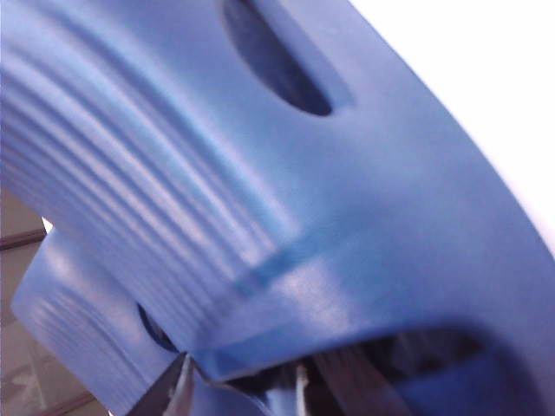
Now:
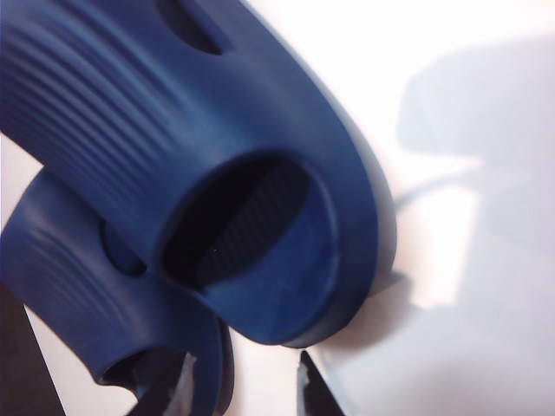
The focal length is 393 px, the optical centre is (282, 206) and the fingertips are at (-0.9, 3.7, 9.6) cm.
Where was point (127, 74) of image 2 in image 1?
[177, 159]
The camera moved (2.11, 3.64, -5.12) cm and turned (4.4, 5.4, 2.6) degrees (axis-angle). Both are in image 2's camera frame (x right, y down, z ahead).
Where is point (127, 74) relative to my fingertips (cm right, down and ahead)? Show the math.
Same point in image 1: (177, 159)
Lens distortion: small
With the camera's turn undone = (177, 159) rotated by (-4.4, -5.4, -2.6) degrees = (136, 194)
Disparity in y = 194 − 74 = 120 px
Pixels from centre = 194 − 206 = -12 px
Depth = (focal length × move down − pixels from centre × move ahead) / disparity = (393 × 3.64 − (-12) × (-5.12)) / 120 = (1430.52 − 61.44) / 120 = 1369.08 / 120 = 11.4 cm
Right of the camera = (x − centre x) × depth / focal length = (127 − 282) × 11.4 / 393 = -4.5 cm
Down from the camera = (y − centre y) × depth / focal length = (74 − 206) × 11.4 / 393 = -3.8 cm
From the fingertips = (right, down, depth) − fingertips = (-4.5, -3.8, 11.4) − (-0.9, 3.7, 9.6) = (-3.6, -7.5, 1.8) cm
Would the fingertips close on that exact spot? no
